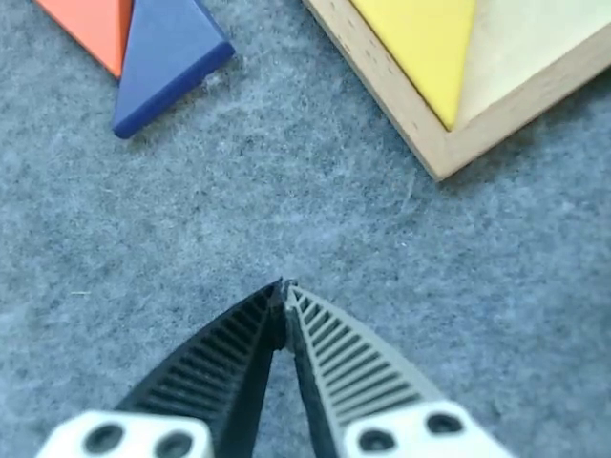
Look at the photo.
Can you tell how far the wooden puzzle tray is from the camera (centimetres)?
11.8 centimetres
